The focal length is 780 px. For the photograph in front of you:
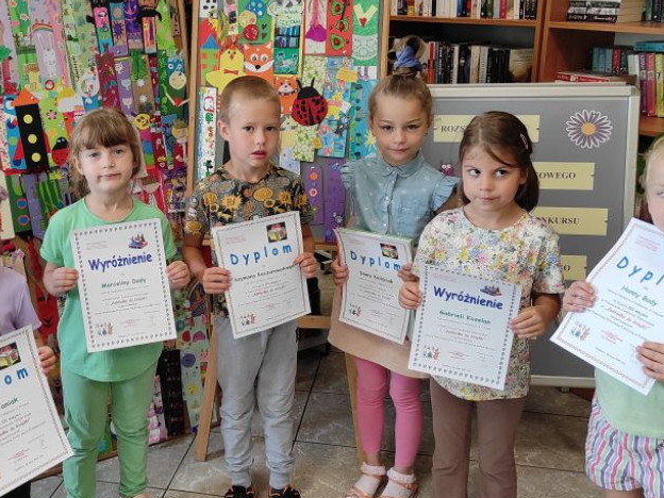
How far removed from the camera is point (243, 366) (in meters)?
2.17

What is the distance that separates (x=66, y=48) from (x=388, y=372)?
1.42 metres

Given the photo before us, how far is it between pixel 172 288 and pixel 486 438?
2.90 feet

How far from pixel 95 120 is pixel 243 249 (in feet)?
1.61

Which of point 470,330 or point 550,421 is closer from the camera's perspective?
point 470,330

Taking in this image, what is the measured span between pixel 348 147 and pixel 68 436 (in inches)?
47.3

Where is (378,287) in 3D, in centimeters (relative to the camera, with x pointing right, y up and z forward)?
(12, -11, 216)

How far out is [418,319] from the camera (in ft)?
6.45

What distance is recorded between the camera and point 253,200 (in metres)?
2.07

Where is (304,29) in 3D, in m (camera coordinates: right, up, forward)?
(-0.09, 0.69, 2.43)

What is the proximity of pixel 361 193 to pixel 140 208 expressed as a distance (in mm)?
622

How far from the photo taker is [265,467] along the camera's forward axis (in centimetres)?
257

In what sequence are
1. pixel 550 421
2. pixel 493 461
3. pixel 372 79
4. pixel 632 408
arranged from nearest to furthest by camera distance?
pixel 632 408, pixel 493 461, pixel 372 79, pixel 550 421

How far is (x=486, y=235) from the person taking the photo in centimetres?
189

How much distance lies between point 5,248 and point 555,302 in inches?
63.1

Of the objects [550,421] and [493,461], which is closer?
[493,461]

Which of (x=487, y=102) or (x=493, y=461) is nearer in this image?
(x=493, y=461)

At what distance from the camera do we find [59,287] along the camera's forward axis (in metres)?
1.85

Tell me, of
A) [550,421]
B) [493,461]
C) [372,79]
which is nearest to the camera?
[493,461]

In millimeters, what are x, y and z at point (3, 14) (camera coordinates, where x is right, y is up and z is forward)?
(-977, 700, 2227)

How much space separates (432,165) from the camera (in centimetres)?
251

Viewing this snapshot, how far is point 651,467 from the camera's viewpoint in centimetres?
167

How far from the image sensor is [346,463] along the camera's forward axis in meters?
2.61
